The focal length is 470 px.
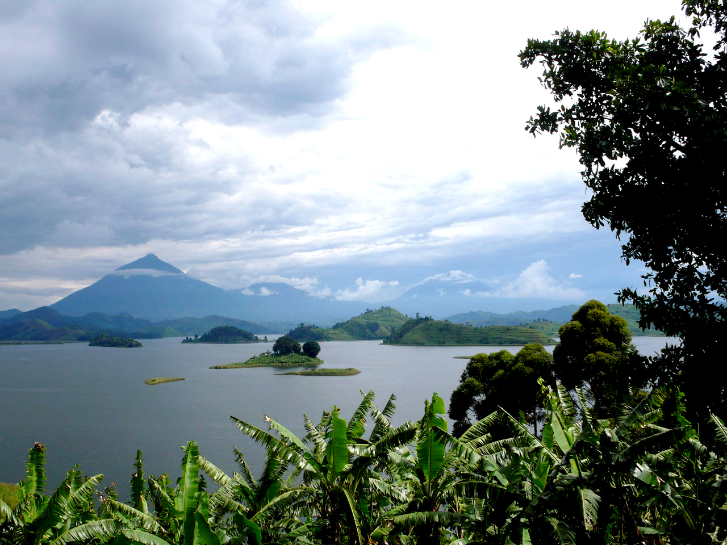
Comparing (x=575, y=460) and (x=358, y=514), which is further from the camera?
(x=358, y=514)

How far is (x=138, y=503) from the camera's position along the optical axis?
9.73 metres

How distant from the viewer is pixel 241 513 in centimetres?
809

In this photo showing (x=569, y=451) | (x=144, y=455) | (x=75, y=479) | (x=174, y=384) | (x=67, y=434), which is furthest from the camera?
(x=174, y=384)

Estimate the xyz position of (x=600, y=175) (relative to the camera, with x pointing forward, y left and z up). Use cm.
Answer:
(722, -362, 148)

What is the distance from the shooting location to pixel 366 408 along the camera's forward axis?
8430 millimetres

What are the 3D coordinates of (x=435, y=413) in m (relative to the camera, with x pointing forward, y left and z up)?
(7.58, -1.15, -2.26)

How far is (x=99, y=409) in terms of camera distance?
162 feet

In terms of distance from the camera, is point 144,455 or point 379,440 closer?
point 379,440

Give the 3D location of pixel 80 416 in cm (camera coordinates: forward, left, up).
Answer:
(4553, 2728, -1387)

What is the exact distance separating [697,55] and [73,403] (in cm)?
6202

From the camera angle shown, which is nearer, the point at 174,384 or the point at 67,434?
the point at 67,434

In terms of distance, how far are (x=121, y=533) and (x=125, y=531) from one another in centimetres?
5

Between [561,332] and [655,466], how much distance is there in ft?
60.2

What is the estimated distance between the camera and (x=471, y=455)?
7.29 meters

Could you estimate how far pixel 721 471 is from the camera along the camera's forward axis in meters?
5.79

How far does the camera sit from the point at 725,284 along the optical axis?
6.36 meters

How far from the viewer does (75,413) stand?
47.4 meters

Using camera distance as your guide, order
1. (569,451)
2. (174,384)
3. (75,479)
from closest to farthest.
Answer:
(569,451) < (75,479) < (174,384)

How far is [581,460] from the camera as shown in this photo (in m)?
6.73

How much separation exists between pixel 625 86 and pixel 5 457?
4110cm

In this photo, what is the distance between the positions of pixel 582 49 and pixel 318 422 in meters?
36.6

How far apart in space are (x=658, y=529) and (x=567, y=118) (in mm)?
5906
